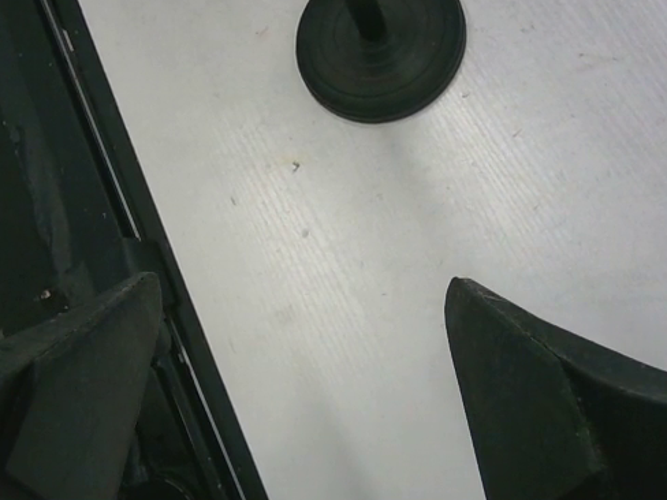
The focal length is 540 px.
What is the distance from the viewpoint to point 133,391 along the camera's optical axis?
0.130 meters

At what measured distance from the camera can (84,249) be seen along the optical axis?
1.301 ft

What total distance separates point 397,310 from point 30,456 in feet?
0.859

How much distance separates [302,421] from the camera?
13.39 inches

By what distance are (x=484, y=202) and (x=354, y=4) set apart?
13.6cm

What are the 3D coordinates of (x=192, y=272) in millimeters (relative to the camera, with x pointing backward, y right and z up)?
(-371, -98, -15)

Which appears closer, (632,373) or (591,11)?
(632,373)

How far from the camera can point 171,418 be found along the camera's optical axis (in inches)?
13.82

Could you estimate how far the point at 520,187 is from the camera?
0.317 metres

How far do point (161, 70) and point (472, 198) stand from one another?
9.69 inches

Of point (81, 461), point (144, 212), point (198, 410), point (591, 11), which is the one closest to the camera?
point (81, 461)

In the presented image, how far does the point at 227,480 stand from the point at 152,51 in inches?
12.29

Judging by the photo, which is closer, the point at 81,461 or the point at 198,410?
the point at 81,461

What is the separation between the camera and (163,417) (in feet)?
1.157

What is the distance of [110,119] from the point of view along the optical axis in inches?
16.01

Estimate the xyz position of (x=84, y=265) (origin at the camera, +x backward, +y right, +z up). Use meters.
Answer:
(-0.395, -0.187, -0.012)

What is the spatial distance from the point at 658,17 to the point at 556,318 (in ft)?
0.594

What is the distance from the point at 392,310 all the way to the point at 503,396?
221 mm

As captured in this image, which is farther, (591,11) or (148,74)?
(148,74)

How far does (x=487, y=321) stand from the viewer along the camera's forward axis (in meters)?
0.119

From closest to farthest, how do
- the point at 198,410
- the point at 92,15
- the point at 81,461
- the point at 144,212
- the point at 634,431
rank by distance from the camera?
the point at 634,431, the point at 81,461, the point at 198,410, the point at 144,212, the point at 92,15

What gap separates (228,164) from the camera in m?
0.370

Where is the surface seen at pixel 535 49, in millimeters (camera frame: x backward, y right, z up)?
(-321, 121, 120)
